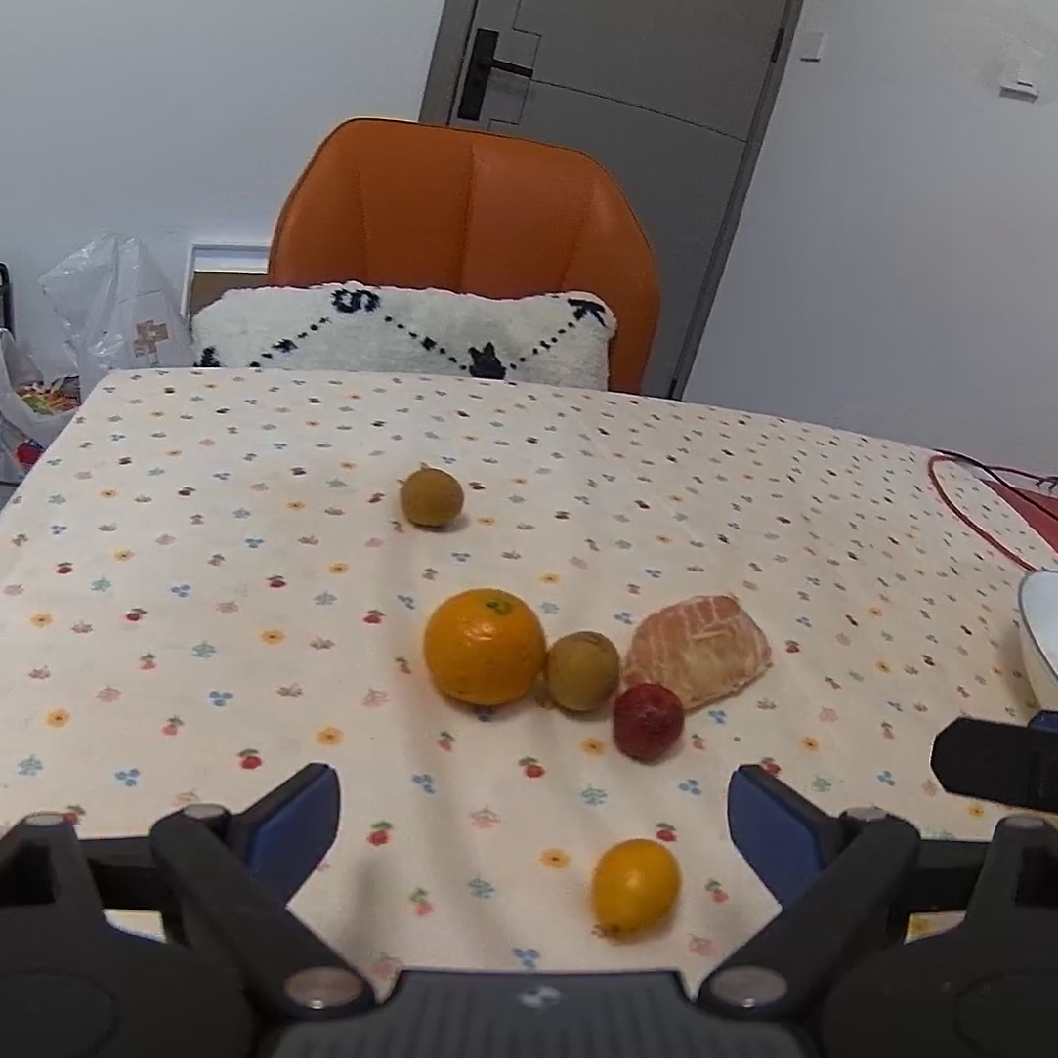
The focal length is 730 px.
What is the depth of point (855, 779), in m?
0.25
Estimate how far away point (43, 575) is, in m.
0.23
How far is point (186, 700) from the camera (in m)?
0.21
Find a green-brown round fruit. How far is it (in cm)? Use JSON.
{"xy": [581, 661], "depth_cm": 23.9}
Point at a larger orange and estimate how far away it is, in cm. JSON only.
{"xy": [484, 649], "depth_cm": 22.5}
